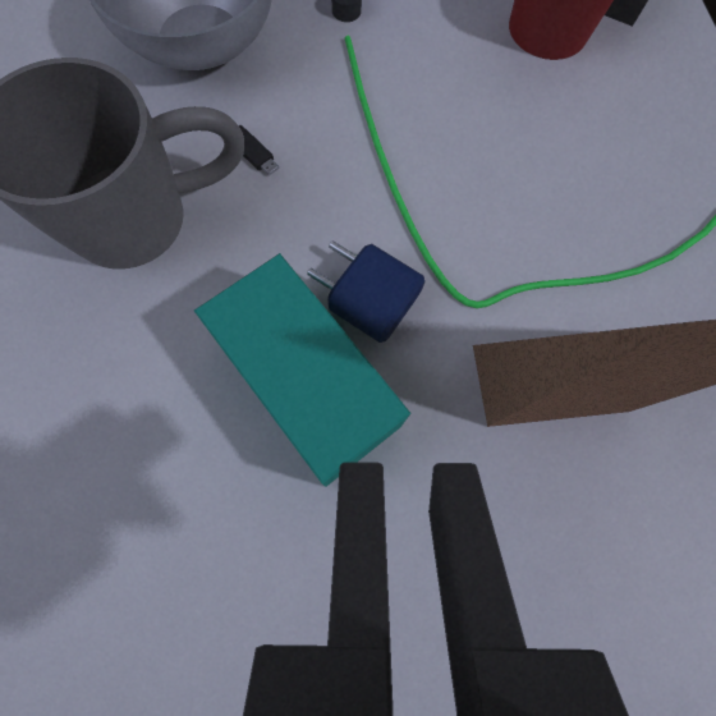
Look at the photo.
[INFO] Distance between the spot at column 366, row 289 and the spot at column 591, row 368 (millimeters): 120 millimeters
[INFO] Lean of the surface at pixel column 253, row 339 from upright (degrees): 90 degrees
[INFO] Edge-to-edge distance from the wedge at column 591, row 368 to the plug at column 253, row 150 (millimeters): 147 millimeters
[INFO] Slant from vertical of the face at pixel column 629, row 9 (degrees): 0 degrees
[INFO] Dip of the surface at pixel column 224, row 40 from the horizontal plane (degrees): 82 degrees
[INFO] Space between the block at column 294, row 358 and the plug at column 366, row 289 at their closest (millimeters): 8 millimeters
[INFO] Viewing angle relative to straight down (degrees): 17 degrees
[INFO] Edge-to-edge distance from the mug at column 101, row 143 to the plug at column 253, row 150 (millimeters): 20 millimeters
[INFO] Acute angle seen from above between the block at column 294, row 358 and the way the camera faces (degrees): 43 degrees
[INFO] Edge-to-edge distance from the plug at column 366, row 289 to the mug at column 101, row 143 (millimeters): 61 millimeters
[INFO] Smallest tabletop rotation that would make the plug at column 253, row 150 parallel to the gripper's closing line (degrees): 46 degrees
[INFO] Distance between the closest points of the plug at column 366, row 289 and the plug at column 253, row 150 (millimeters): 60 millimeters
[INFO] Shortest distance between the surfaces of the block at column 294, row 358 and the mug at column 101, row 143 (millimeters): 54 millimeters
